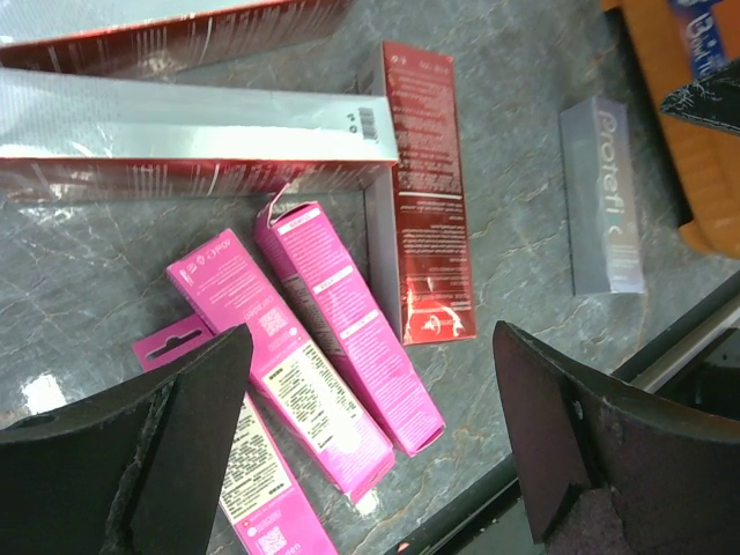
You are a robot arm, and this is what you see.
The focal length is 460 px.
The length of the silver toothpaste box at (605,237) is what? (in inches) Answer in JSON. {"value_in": 6.6}
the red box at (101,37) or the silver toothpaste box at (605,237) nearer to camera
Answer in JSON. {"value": "red box"}
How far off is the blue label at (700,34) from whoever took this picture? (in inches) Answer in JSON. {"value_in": 15.3}
